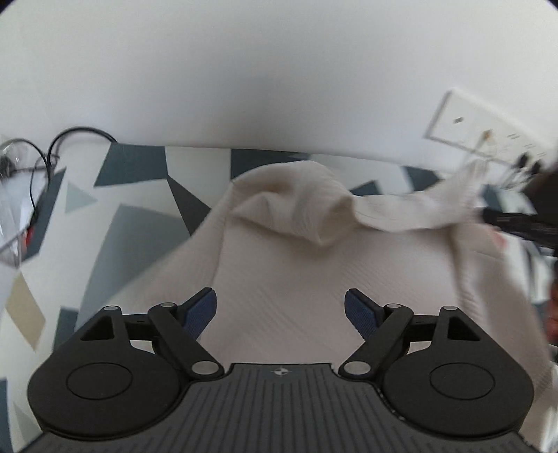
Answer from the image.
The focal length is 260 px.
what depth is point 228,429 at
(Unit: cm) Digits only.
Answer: 4.0
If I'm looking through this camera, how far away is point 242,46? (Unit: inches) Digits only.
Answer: 10.4
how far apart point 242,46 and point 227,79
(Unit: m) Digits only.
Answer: 0.052
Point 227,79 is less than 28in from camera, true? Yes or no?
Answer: yes
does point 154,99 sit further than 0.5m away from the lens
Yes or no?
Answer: no
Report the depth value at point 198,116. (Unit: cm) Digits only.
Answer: 34.0
